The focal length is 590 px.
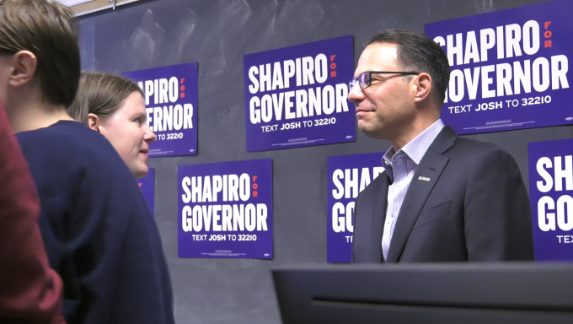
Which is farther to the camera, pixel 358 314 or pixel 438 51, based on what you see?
pixel 438 51

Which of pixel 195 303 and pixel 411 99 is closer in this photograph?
pixel 411 99

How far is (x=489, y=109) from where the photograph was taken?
98.8 inches

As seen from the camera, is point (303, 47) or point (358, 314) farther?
point (303, 47)

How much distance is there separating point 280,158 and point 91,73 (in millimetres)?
1578

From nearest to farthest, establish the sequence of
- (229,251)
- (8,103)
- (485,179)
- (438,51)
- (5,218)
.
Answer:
(5,218) → (8,103) → (485,179) → (438,51) → (229,251)

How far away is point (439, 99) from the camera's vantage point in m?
2.03

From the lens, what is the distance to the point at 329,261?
2.89 m

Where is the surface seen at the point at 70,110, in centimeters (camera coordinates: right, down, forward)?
(-55, -13, 149)

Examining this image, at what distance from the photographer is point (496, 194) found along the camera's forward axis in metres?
1.66

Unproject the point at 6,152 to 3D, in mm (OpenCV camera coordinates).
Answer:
(-281, -10, 589)

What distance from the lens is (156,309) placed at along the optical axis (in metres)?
0.96

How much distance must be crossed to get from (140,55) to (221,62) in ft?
2.15

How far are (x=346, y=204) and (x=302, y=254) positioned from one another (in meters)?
0.37

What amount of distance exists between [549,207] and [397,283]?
197 cm

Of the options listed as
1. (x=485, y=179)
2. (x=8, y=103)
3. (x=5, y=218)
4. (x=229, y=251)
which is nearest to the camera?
(x=5, y=218)

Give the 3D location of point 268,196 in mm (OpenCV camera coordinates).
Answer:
(-97, 183, 3143)

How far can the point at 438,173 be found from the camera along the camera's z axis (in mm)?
1772

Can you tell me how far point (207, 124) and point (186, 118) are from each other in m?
0.16

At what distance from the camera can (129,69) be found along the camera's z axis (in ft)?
12.4

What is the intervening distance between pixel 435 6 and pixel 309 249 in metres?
1.32

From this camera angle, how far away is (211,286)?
130 inches

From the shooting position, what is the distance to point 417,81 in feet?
6.48
